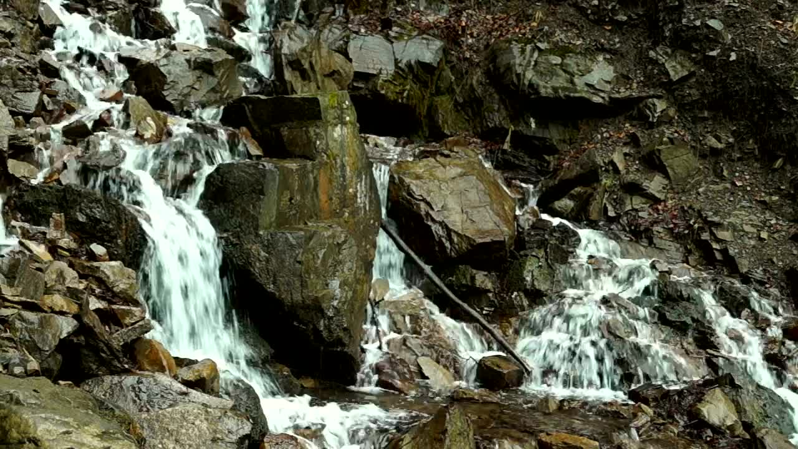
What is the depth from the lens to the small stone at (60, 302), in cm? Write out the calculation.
Opposite edges: (40, 300), (78, 307)
Physical size across the line of sight ≈ 30.4 cm
Apparent size = √((78 - 40)² + (307 - 300)²) = 39 px
Focal length ≈ 640 px
Distance = focal length × physical size / apparent size = 640 × 30.4 / 39 = 498.9 cm
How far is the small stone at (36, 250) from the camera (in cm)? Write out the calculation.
Opposite edges: (25, 239), (49, 261)
Physical size across the line of sight ≈ 30.1 cm
Apparent size = √((49 - 25)² + (261 - 239)²) = 33 px
Distance = focal length × physical size / apparent size = 640 × 30.1 / 33 = 583.8 cm
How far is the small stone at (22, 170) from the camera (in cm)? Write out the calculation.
Opposite edges: (6, 164), (37, 175)
Physical size across the line of sight ≈ 36.2 cm
Apparent size = √((37 - 6)² + (175 - 164)²) = 33 px
Distance = focal length × physical size / apparent size = 640 × 36.2 / 33 = 702.1 cm
